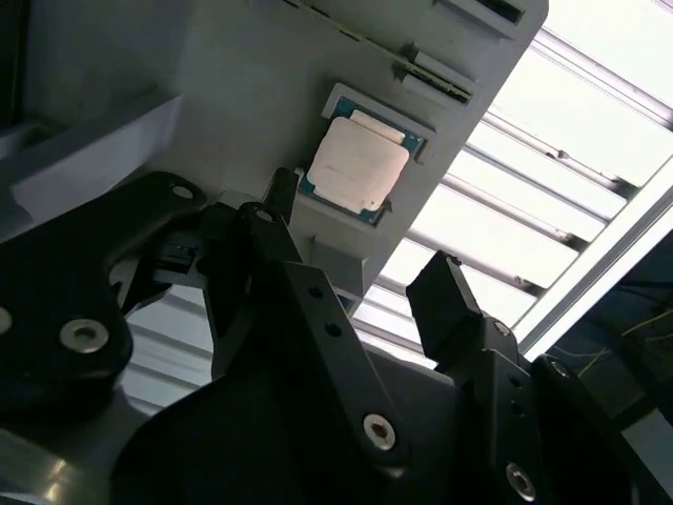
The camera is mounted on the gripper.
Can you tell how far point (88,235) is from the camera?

about 3.1 inches

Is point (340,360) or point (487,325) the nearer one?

point (340,360)

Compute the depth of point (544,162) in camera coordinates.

about 9.1 inches

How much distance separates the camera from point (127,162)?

about 7.0 inches

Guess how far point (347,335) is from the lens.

about 3.1 inches

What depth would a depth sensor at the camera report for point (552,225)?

about 9.9 inches

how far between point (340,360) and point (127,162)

about 6.0 inches

